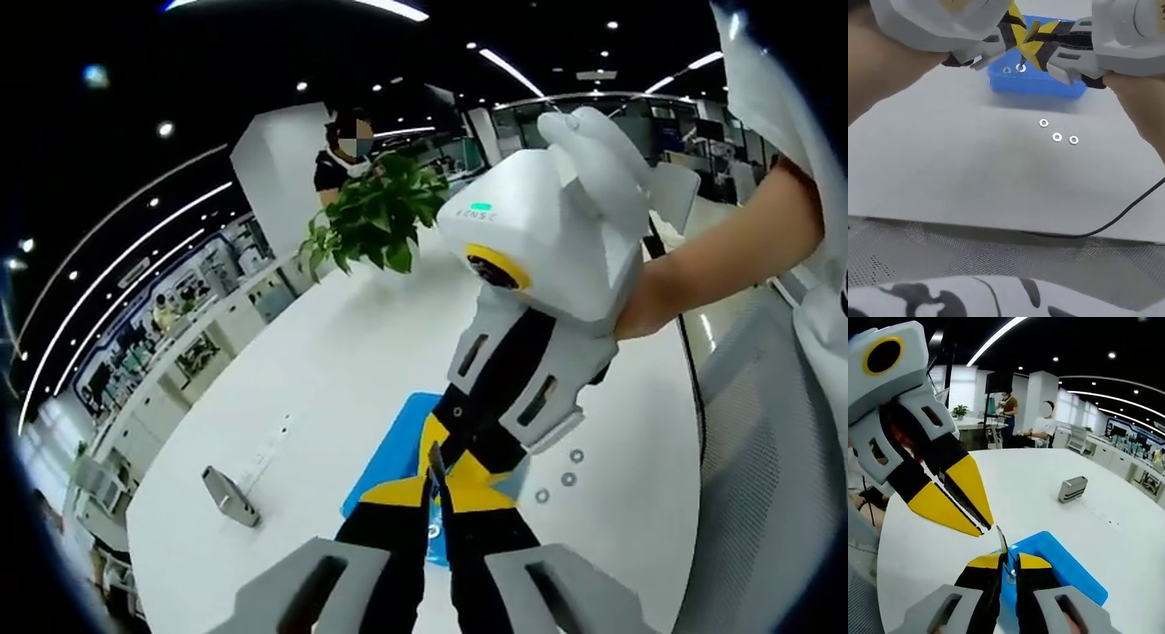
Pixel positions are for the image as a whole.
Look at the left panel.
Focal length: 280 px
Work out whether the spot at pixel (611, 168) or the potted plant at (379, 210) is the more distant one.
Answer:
The potted plant at (379, 210), by depth.
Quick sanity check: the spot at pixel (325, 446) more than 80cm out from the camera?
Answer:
nope
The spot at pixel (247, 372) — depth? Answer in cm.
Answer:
It's 64.8cm away.
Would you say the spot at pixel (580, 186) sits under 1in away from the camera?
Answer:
nope
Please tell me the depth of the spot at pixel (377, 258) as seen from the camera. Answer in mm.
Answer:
Roughly 586mm from the viewpoint.
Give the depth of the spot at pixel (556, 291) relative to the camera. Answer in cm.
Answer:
Close to 8.8cm.
